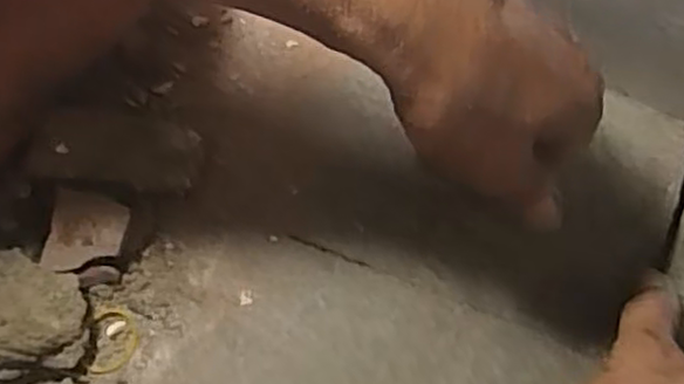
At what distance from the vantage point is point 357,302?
16.19 inches

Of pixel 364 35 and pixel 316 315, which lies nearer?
pixel 364 35

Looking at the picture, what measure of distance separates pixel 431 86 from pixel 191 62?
20.1 centimetres

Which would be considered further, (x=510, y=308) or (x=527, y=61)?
(x=510, y=308)

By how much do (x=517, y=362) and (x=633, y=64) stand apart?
16.3cm

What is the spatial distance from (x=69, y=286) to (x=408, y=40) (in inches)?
8.71

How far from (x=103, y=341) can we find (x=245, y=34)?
178 mm

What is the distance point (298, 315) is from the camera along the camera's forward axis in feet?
1.342

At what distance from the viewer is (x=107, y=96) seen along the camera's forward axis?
1.412 ft

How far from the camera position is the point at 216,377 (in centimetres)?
40.1

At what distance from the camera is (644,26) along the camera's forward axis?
0.376m

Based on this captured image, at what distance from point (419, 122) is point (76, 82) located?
0.717ft

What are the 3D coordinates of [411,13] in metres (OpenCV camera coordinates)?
(0.023, -0.059, 0.266)

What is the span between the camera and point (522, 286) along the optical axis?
1.360 feet

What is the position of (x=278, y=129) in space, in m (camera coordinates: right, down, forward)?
(-0.034, -0.034, 0.435)

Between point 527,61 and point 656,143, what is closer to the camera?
point 527,61

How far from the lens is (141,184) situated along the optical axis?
0.407 meters

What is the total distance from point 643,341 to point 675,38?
0.463 feet

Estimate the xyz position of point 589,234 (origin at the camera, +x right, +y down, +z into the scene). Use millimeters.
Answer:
(130, 22, 420)

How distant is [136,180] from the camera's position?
0.407m

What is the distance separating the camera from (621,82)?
0.433 metres
